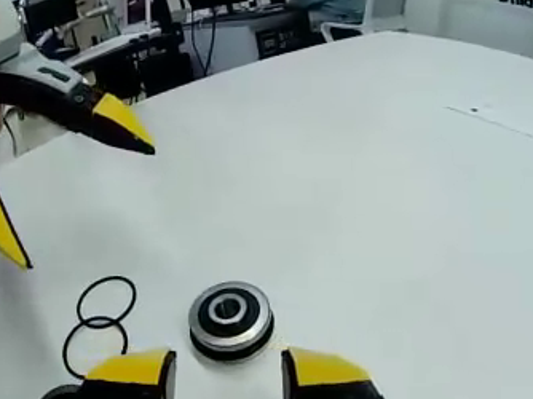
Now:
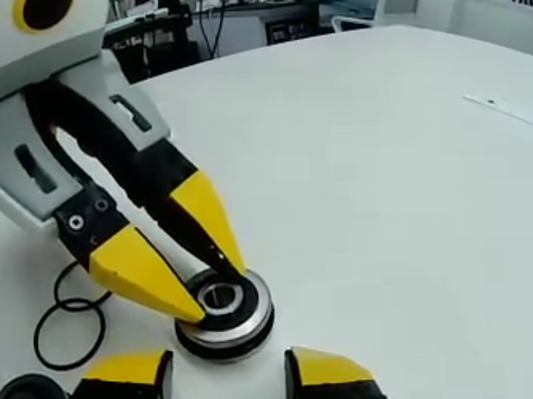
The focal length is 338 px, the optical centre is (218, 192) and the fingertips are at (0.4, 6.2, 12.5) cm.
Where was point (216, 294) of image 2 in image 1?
[224, 306]
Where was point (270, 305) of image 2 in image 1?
[270, 314]
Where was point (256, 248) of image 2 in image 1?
[255, 262]
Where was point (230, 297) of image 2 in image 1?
[236, 309]
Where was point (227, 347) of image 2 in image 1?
[232, 351]
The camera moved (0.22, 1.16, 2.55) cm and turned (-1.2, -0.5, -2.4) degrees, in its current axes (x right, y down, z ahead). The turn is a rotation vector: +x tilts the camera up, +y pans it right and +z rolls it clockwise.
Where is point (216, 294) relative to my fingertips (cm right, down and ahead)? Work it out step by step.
Same point in image 1: (224, 306)
Lens distortion: small
Corrected for the turn = (224, 306) rotated by (1.2, 0.5, 2.4) degrees = (222, 298)
Parallax in x = 222 - 216 = 6 px, too small to triangulate
Depth by eye ~ 13.7 cm
Right of the camera ~ -0.1 cm
Down from the camera ~ 4.3 cm
Offset = (right, down, depth) - fingertips = (-0.1, 4.3, 13.7) - (0.4, 6.2, 12.5) = (-0.5, -1.9, 1.2) cm
Between the fingers? no
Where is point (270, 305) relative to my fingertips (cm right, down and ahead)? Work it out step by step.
Same point in image 1: (270, 314)
Lens distortion: small
Corrected for the turn = (270, 314) rotated by (1.2, 0.5, 2.4) degrees = (268, 308)
Parallax in y = 308 - 305 = 3 px, too small to triangulate
Depth by eye ~ 13.1 cm
Right of the camera ~ 2.1 cm
Down from the camera ~ 4.6 cm
Offset = (right, down, depth) - fingertips = (2.1, 4.6, 13.1) - (0.4, 6.2, 12.5) = (1.7, -1.6, 0.6) cm
Between the fingers? maybe
